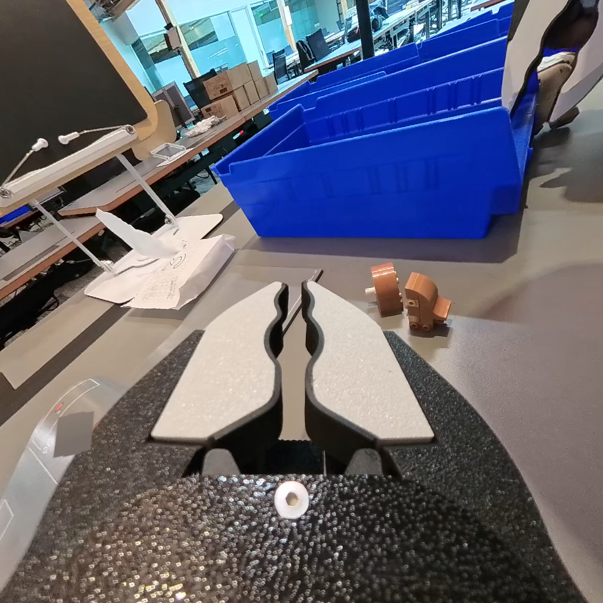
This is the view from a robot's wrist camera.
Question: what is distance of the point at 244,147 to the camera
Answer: 0.359 m

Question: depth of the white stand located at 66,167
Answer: 0.391 m

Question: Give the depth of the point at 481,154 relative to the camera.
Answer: 0.194 m

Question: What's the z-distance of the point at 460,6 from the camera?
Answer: 3.577 m

